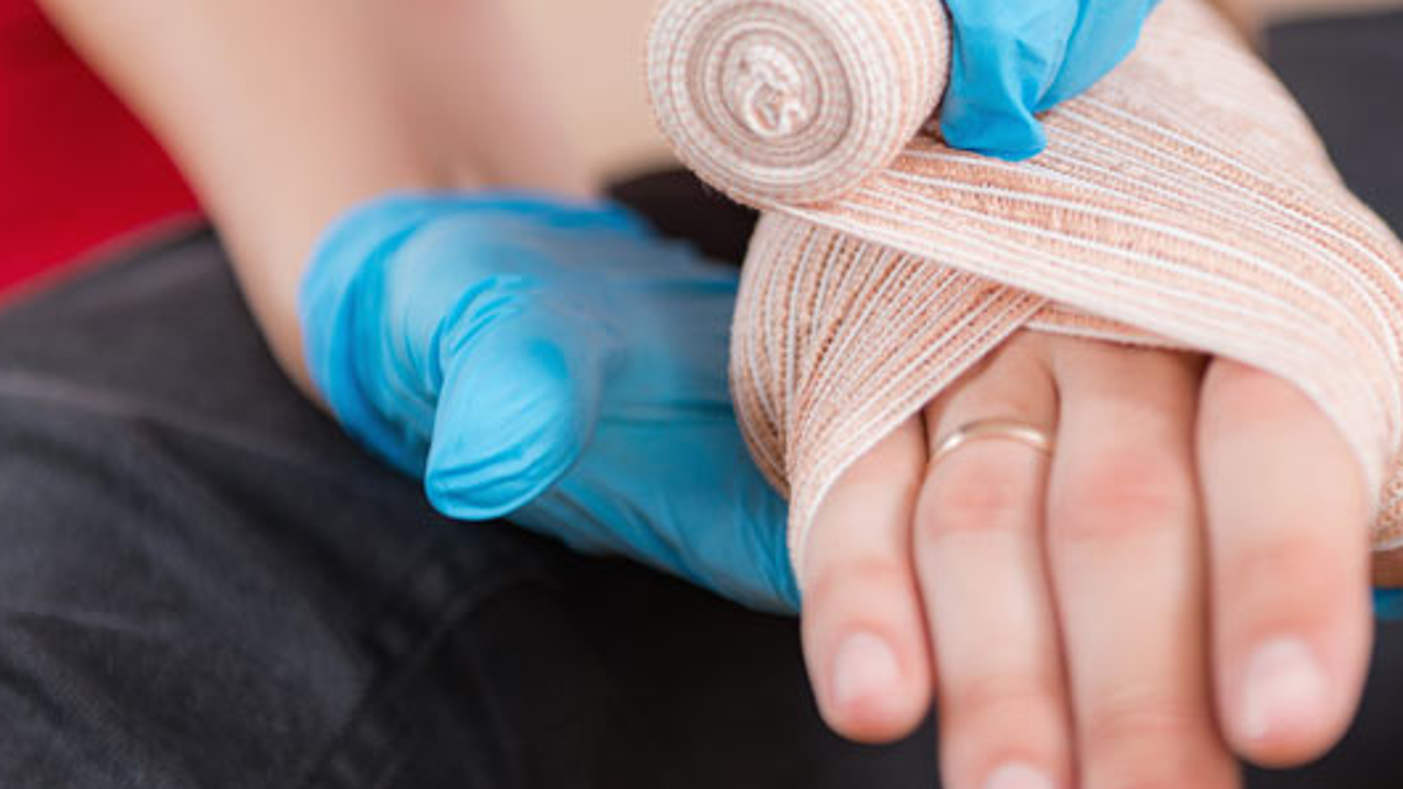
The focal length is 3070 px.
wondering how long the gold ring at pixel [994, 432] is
0.017 metres.

